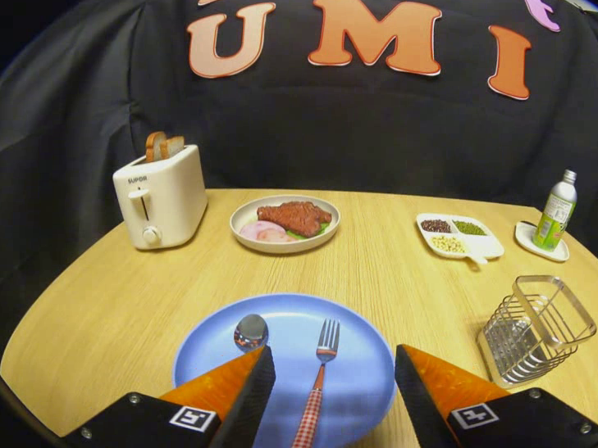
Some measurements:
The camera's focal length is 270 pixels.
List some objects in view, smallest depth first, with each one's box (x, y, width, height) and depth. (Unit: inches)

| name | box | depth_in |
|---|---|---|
| metal spoon | [234, 314, 34, 38] | 9.9 |
| white toaster | [112, 145, 96, 105] | 14.0 |
| green bottle | [532, 170, 45, 81] | 14.7 |
| white divided dish | [416, 213, 88, 52] | 16.3 |
| fried chicken | [257, 201, 74, 37] | 18.2 |
| white divided dish | [514, 221, 56, 41] | 19.3 |
| round white plate | [230, 195, 110, 59] | 19.6 |

